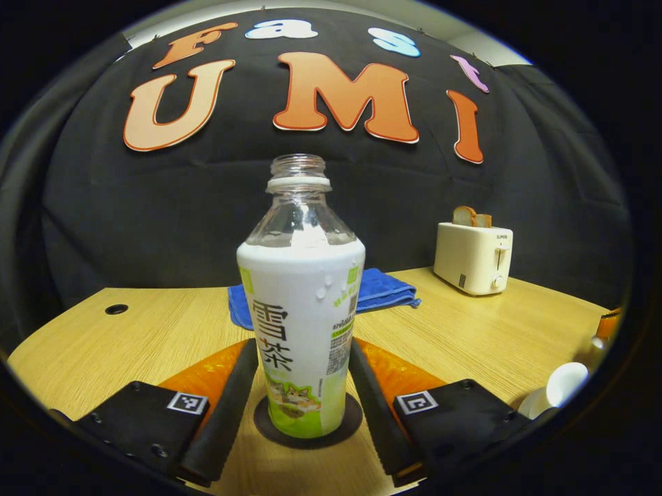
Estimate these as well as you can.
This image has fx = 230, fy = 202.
depth to the spot at pixel [314, 344]: 6.1 centimeters
the spot at pixel [184, 145] camera depth: 20.1 centimeters
depth at the spot at pixel [257, 220]: 24.9 centimeters
distance from camera to the spot at pixel [265, 109]: 21.6 centimeters
the spot at pixel [425, 159] depth: 28.0 centimeters
3D distance between the spot at pixel [314, 344] and the spot at pixel [184, 145]: 28.6 centimeters
Euclidean the spot at pixel [203, 217]–the spot at pixel [257, 220]: 6.7 centimeters
direct distance the spot at pixel [236, 372]–the spot at pixel [425, 159]: 34.5 centimeters
